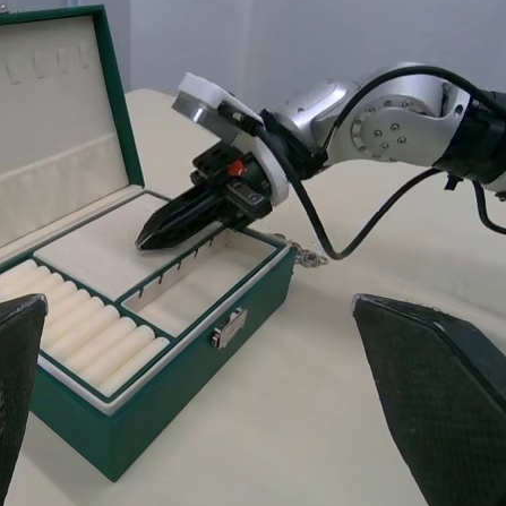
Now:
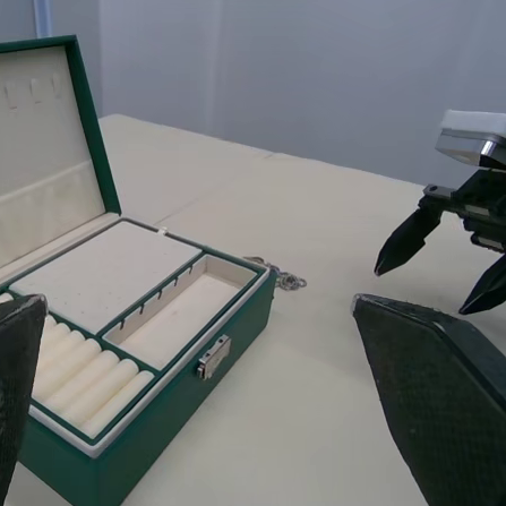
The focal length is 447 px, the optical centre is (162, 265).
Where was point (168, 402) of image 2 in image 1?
[182, 368]
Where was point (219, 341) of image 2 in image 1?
[235, 312]
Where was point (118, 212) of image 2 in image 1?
[141, 184]
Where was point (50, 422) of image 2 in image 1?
[68, 381]
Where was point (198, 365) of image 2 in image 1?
[213, 334]
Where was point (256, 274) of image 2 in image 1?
[275, 250]
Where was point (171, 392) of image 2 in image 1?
[185, 358]
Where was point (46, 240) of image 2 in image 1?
[71, 210]
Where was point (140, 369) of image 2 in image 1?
[157, 335]
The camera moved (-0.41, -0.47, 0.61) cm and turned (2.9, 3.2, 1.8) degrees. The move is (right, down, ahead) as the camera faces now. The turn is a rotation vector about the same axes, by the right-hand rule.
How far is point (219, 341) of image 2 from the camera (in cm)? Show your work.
In image 1: (235, 312)
Lens distortion: small
With the camera's turn undone = (235, 312) rotated by (-2.9, -3.2, -1.8) degrees = (212, 333)
Shift in y = 333 - 341 = -8 px, too small to triangulate
Depth by eye ≈ 30.4 cm
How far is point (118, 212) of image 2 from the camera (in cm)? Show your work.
In image 1: (141, 184)
Lens distortion: small
With the camera's turn undone = (141, 184) rotated by (-2.9, -3.2, -1.8) degrees = (114, 208)
Shift in x = 114 - 118 = -4 px, too small to triangulate
Depth by eye ≈ 45.0 cm
